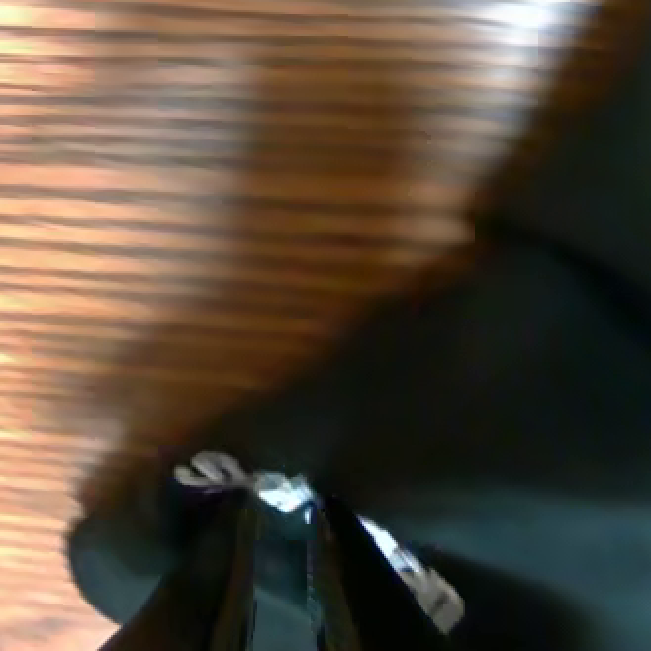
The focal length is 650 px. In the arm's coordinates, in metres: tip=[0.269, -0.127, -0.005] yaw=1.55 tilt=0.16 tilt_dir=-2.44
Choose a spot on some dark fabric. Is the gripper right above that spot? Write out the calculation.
Dark fabric: pixel (612, 420)
Spot straight below the gripper: (281, 524)
Offset right in the image ≈ 0.044 m
Offset up in the image ≈ 0.021 m
Image right, in the arm's axes = (cos(yaw), sin(yaw)) = (cos(1.55), sin(1.55)) = (0.021, 1.000)
Image up, in the arm's axes = (-sin(yaw), cos(yaw)) = (-1.000, 0.021)
Move = offset right × image right + offset up × image up = 0.044 × (0.021, 1.000) + 0.021 × (-1.000, 0.021) = (-0.020, 0.044) m
Goal = tip + move = (0.269, -0.127) + (-0.020, 0.044) = (0.249, -0.083) m
Distance to move = √((-0.020)² + 0.044²) = 0.048 m
Lined up (within 0.02 m)? 0.048 ≥ 0.02, so no
